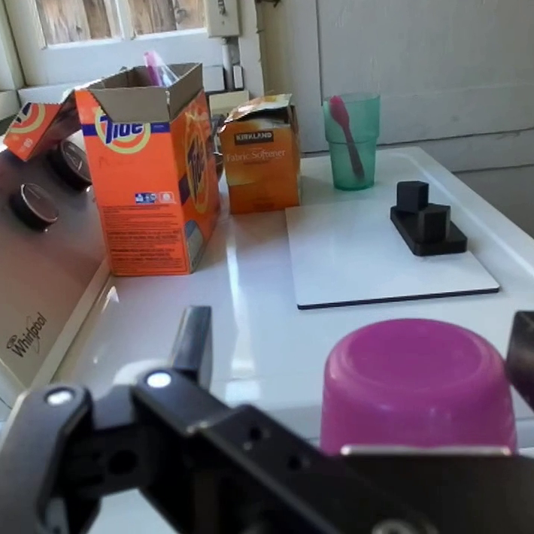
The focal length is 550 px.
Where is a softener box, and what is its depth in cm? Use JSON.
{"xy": [261, 177], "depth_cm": 80.8}
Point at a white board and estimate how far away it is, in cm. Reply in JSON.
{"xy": [340, 259], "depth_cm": 63.8}
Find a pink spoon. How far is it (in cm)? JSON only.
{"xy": [339, 113], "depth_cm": 83.5}
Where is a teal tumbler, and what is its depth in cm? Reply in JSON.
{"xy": [367, 146], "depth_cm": 86.1}
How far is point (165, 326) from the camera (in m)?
0.550
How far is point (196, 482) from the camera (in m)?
0.097
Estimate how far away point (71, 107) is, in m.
0.628
